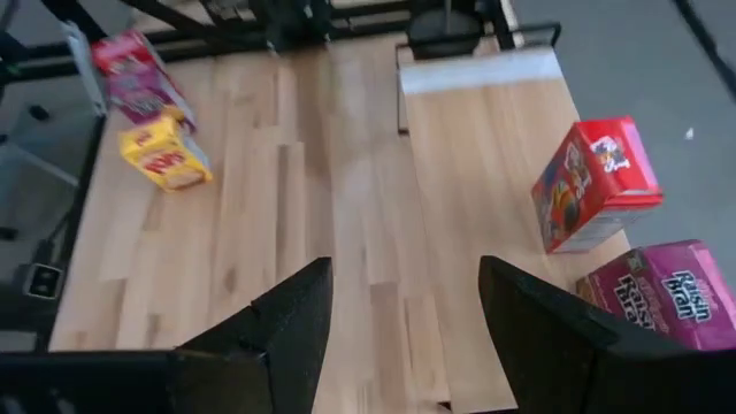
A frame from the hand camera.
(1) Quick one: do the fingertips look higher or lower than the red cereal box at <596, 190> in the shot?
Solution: Lower
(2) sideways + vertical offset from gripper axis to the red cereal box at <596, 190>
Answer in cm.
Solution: 15 cm to the right, then 3 cm down
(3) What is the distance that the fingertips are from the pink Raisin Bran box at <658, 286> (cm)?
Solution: Around 21 cm
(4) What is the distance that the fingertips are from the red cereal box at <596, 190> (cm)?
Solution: Around 22 cm
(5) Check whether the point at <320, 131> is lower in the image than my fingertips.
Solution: No
